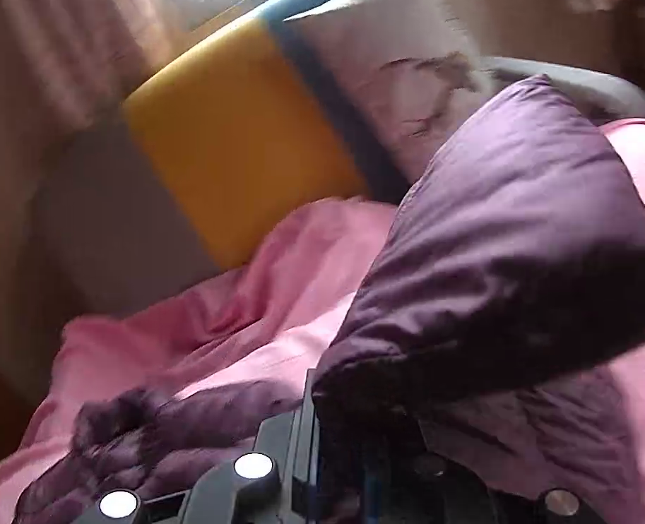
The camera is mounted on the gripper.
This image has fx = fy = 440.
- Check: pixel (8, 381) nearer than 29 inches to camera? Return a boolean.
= false
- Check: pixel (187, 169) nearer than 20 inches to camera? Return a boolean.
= false
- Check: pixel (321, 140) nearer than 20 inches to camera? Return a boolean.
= false
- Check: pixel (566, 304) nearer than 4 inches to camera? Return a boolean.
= true
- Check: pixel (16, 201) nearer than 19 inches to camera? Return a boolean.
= false
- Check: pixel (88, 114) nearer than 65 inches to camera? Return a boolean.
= true
